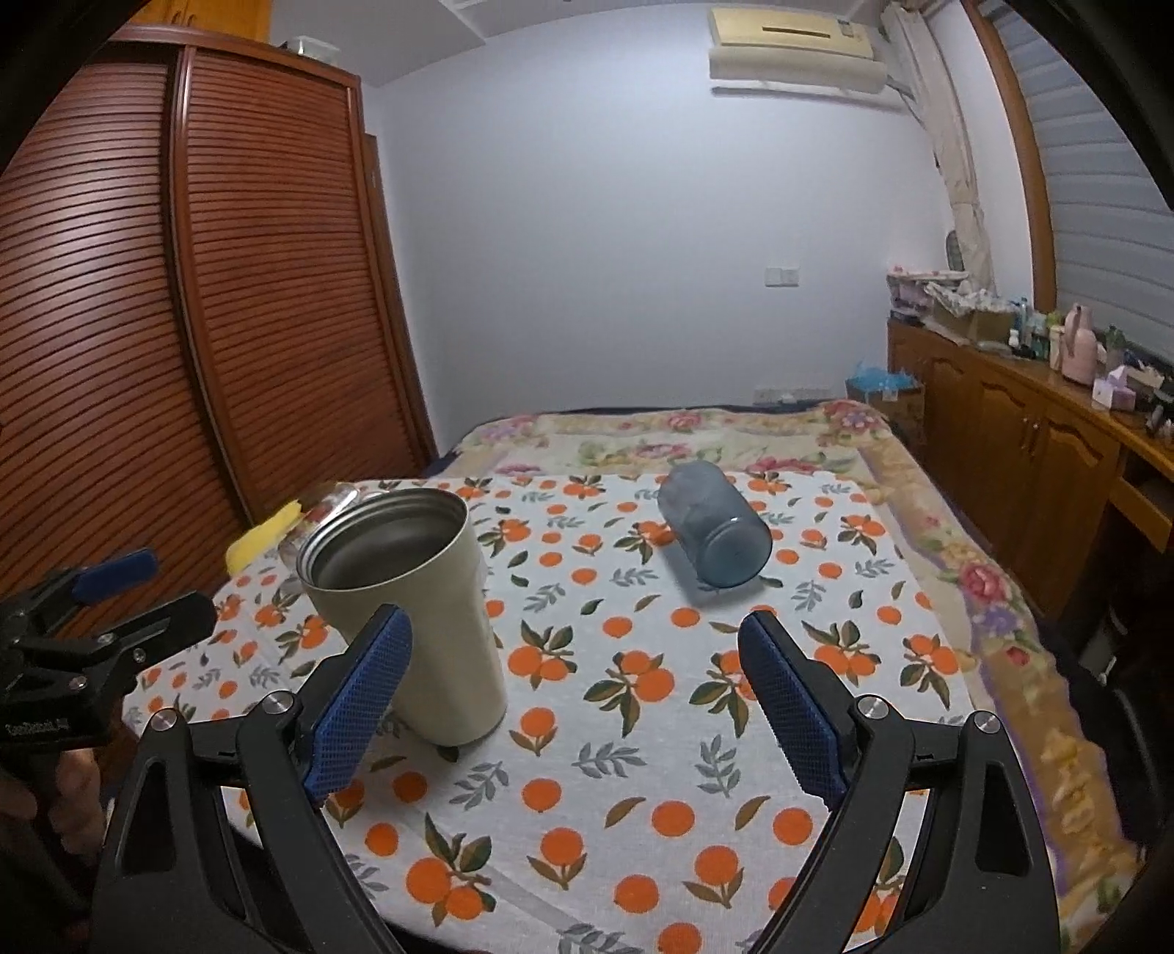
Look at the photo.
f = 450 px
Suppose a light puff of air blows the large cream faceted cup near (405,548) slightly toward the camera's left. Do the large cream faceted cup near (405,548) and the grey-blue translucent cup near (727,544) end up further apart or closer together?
Further apart
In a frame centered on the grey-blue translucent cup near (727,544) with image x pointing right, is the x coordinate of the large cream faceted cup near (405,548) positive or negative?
Negative
